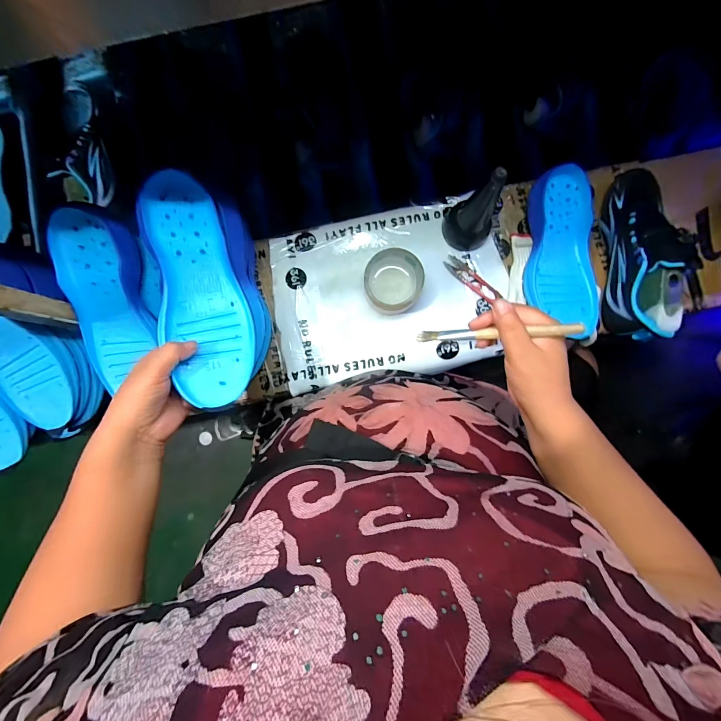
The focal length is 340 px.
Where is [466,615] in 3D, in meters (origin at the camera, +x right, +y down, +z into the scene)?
(0.054, 0.129, 0.171)

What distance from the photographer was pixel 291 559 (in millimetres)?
195

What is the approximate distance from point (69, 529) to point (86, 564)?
0.033 metres

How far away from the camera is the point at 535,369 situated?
12.23 inches

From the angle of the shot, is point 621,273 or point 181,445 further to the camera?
point 181,445

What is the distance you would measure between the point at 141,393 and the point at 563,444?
40.6 cm

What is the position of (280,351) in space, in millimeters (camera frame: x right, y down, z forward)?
(-121, -13, 515)

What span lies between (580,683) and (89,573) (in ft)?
1.188

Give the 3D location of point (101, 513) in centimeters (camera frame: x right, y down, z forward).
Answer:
(-23.1, 13.7, 30.2)

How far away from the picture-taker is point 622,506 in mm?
305

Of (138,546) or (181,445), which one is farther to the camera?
(181,445)

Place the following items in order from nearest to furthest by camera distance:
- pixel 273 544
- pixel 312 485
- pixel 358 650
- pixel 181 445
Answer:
1. pixel 358 650
2. pixel 273 544
3. pixel 312 485
4. pixel 181 445

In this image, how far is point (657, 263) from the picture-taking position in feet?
1.366

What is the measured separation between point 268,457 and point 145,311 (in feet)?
0.792

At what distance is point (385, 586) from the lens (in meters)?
0.179

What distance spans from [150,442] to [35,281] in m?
0.315

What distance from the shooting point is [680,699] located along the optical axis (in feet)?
0.513

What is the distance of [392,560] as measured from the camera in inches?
7.46

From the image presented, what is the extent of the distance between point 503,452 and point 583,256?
334 millimetres

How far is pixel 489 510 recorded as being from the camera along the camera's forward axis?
225 millimetres

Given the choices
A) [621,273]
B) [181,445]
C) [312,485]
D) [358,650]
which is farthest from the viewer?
[181,445]

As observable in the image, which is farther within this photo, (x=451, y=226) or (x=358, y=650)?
(x=451, y=226)

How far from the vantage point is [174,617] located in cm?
17.3
